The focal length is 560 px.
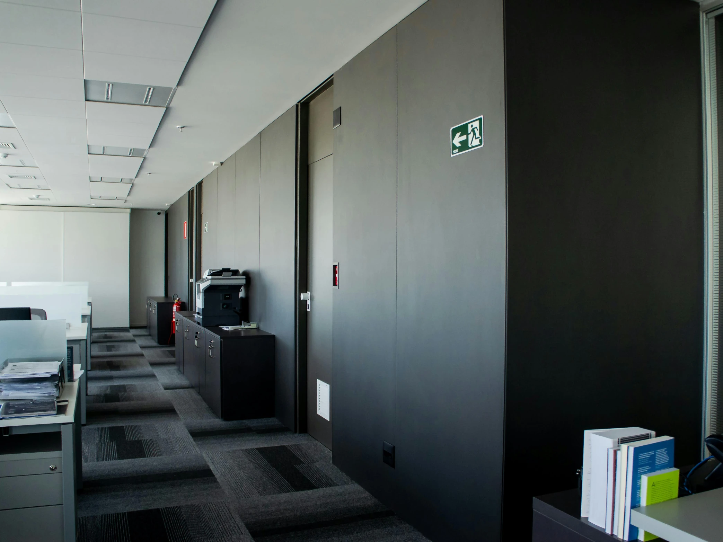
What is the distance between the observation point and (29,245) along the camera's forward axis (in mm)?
11280

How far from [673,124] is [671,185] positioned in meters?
0.29

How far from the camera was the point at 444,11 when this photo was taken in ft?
8.45

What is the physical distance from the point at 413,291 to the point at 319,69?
1844 millimetres

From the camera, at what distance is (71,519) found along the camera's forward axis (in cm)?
233

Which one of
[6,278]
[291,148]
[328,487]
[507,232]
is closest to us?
[507,232]

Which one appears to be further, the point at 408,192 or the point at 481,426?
the point at 408,192

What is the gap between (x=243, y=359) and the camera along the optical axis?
15.8ft

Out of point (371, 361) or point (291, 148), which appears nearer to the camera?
point (371, 361)

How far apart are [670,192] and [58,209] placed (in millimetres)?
11729

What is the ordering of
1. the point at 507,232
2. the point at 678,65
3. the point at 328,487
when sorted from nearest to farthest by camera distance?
the point at 507,232, the point at 678,65, the point at 328,487

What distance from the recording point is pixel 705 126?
9.00ft

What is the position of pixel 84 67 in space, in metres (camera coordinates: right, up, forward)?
(-1.76, 1.29, 3.58)

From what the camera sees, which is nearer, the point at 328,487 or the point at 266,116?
the point at 328,487

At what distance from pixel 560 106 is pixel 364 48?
148 cm

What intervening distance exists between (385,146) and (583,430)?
5.72 feet

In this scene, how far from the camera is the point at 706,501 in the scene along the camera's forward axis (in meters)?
1.42

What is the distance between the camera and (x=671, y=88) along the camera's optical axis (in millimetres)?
2658

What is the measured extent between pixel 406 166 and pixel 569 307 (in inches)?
42.6

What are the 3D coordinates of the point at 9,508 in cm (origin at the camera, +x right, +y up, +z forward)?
(-143, -96, 228)

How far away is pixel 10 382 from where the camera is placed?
2425 millimetres

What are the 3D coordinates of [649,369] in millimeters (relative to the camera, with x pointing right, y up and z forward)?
(1319, -453, 2547)

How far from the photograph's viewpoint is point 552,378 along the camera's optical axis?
89.8 inches
